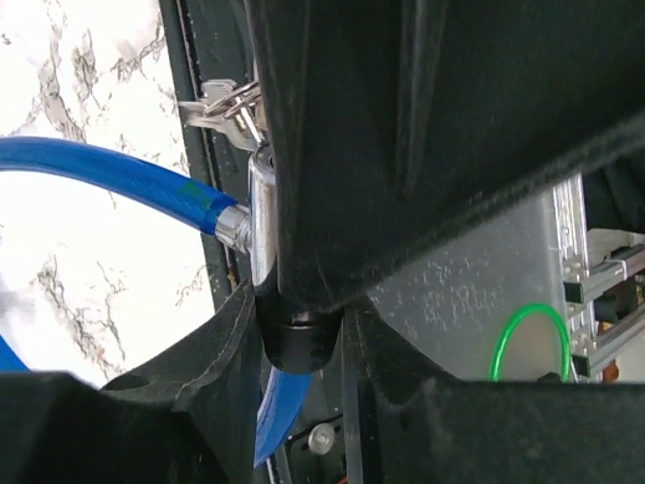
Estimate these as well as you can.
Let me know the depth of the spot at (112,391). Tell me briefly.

Roughly 2.7 inches from the viewpoint.

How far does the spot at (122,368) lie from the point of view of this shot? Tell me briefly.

It's roughly 14.3 inches from the lens.

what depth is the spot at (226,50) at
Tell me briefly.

Looks like 15.9 inches.

